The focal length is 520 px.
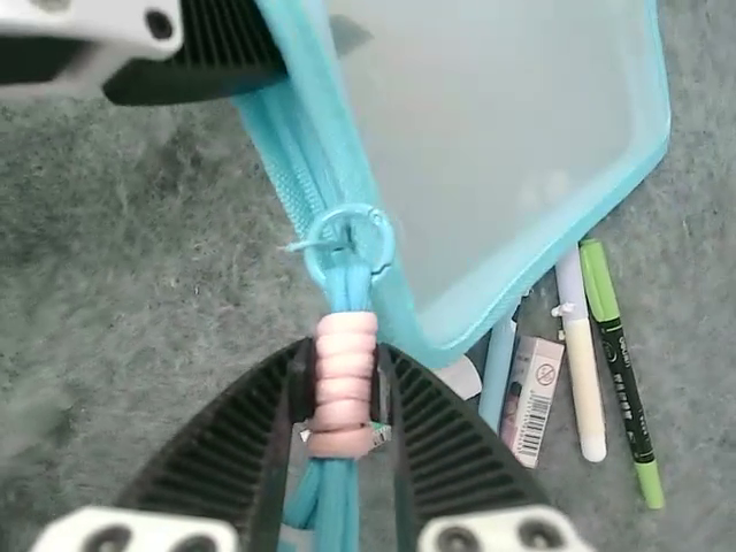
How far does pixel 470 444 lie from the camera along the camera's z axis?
94mm

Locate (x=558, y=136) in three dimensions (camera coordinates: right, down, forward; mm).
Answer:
(88, -69, 254)

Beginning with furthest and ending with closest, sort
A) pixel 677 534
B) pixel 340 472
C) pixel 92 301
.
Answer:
pixel 677 534
pixel 92 301
pixel 340 472

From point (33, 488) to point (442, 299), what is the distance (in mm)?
184

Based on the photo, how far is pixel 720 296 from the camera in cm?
28.3

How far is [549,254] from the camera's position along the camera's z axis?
0.807 ft

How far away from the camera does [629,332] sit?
26.8 centimetres

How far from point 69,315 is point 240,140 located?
9.9 centimetres

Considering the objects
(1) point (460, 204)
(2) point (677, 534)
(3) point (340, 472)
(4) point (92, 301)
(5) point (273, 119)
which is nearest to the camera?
(3) point (340, 472)

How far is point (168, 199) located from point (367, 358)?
135 mm

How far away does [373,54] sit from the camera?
0.22 meters

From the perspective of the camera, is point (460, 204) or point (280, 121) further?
point (460, 204)

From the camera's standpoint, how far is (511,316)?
0.24 m

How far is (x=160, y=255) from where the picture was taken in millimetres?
216

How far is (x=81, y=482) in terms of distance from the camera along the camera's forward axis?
0.689 ft

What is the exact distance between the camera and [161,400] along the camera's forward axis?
0.711 feet

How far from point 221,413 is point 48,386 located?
0.15m

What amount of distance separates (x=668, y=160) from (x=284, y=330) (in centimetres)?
21.7

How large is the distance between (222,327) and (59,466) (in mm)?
83

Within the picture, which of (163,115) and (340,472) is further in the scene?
(163,115)

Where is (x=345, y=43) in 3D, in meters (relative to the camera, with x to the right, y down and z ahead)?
(-0.014, -0.097, 0.217)

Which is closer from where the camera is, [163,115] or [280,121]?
[280,121]

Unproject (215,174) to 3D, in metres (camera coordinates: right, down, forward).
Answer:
(-0.069, -0.043, 0.221)
